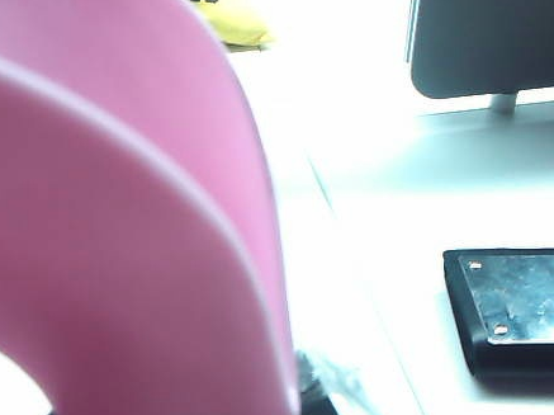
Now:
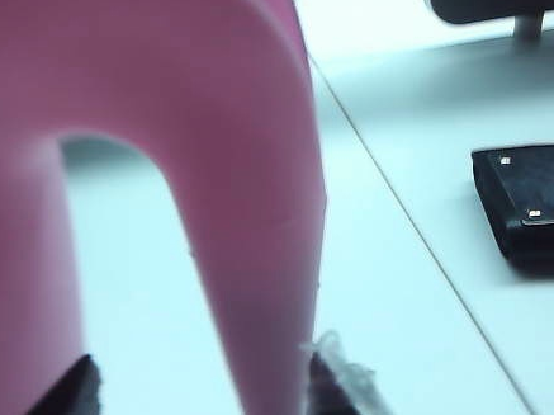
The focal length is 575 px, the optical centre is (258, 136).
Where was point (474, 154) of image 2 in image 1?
[446, 253]
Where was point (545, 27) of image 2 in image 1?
[520, 102]
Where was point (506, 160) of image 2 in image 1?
[476, 265]
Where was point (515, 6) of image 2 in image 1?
[495, 87]
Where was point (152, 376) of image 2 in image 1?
out of view
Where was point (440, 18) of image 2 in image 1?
[419, 92]
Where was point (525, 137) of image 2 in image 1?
[495, 228]
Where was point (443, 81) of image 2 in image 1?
[419, 156]
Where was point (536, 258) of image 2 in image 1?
[502, 376]
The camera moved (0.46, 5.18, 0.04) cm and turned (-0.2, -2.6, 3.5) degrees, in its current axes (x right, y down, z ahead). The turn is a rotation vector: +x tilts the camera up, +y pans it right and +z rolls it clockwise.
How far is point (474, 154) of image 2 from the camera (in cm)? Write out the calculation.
Same point in image 1: (446, 253)
Lens distortion: small
Corrected for the turn = (446, 253) rotated by (0.2, 2.6, -3.5) degrees = (482, 240)
Shift in y = 240 − 154 = 86 px
Pixels from centre = 240 − 136 = 104 px
Depth = (focal length × move down − pixels from centre × move ahead) / shift = (575 × 5.18 − 104 × 0.04) / 86 = (2978.5 − 4.16) / 86 = 2974.34 / 86 = 34.6 cm
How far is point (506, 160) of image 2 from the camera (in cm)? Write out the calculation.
Same point in image 1: (476, 265)
Lens distortion: small
Corrected for the turn = (476, 265) rotated by (0.2, 2.6, -3.5) degrees = (514, 251)
Shift in y = 251 − 160 = 91 px
Pixels from centre = 251 − 136 = 115 px
Depth = (focal length × move down − pixels from centre × move ahead) / shift = (575 × 5.18 − 115 × 0.04) / 91 = (2978.5 − 4.6) / 91 = 2973.9 / 91 = 32.7 cm
